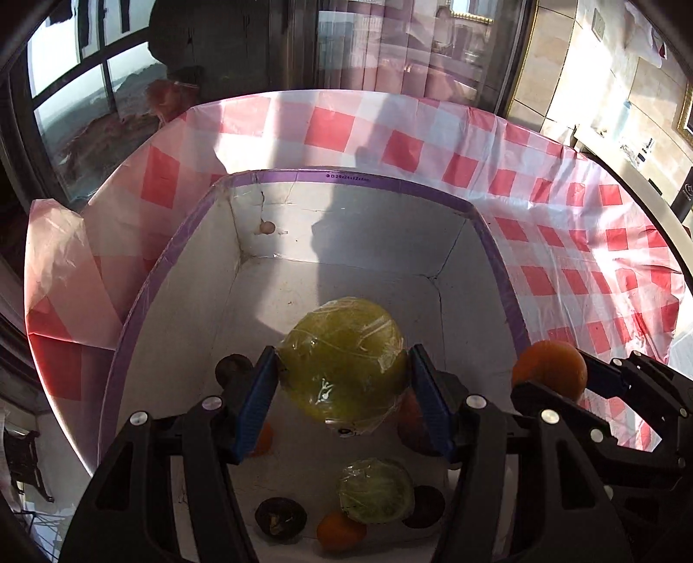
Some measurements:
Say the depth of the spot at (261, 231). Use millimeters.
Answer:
282 mm
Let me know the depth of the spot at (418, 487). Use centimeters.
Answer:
17 cm
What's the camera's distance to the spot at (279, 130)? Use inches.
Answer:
12 in
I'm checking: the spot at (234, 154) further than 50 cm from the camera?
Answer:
Nope
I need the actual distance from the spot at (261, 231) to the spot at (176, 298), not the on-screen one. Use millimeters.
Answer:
130 mm
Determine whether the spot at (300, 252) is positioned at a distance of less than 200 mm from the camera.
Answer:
Nope
